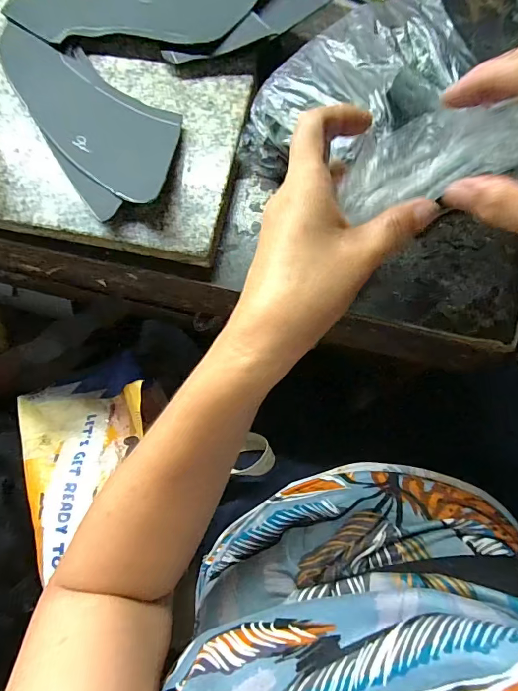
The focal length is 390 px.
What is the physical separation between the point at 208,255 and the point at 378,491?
232 millimetres

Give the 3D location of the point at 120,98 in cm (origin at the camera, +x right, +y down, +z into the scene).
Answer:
(-10.5, -18.5, 31.4)

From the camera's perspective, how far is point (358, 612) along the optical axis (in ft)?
0.719

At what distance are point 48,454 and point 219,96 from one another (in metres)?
0.372

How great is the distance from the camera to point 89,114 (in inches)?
12.29

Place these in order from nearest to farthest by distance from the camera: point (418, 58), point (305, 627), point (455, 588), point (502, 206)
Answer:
1. point (502, 206)
2. point (305, 627)
3. point (455, 588)
4. point (418, 58)

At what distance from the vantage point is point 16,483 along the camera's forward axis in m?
0.411

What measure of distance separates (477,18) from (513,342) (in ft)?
0.844

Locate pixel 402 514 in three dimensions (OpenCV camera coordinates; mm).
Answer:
(113, 134, 300)

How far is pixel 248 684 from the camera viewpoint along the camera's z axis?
0.190 metres

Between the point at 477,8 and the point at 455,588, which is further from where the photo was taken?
the point at 477,8

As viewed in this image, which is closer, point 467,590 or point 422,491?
point 467,590

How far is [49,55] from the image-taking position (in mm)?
321

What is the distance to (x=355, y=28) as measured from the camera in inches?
11.00

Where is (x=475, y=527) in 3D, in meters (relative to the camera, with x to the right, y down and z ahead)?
(0.168, 0.142, 0.296)

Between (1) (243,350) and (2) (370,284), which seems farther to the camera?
(2) (370,284)

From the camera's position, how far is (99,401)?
463 millimetres

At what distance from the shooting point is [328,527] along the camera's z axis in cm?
30.6

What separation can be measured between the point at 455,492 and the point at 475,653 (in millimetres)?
154

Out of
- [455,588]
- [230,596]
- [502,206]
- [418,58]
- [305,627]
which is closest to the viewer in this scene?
[502,206]

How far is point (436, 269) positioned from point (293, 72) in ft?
0.536

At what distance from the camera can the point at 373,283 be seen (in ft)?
0.940

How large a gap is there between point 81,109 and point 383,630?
0.405 meters
